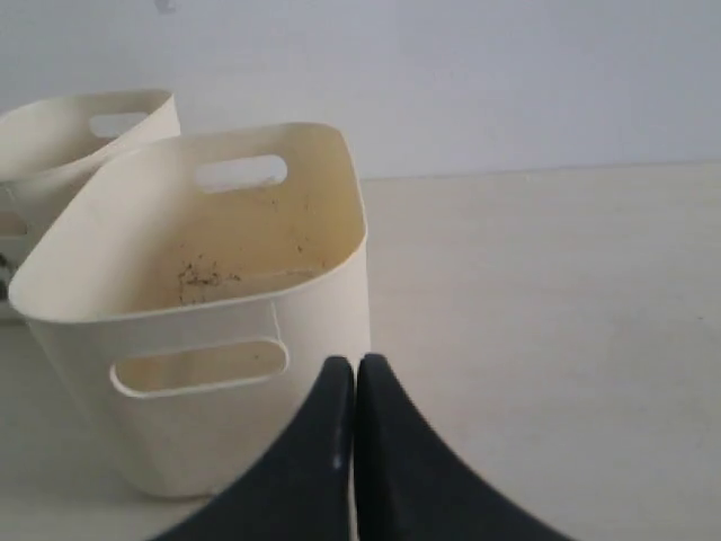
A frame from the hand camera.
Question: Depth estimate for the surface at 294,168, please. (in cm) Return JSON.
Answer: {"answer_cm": 45.2}

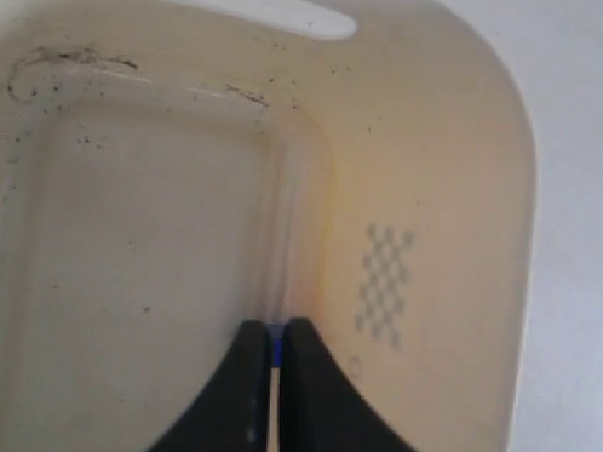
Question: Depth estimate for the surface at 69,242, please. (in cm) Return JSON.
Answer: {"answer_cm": 26.7}

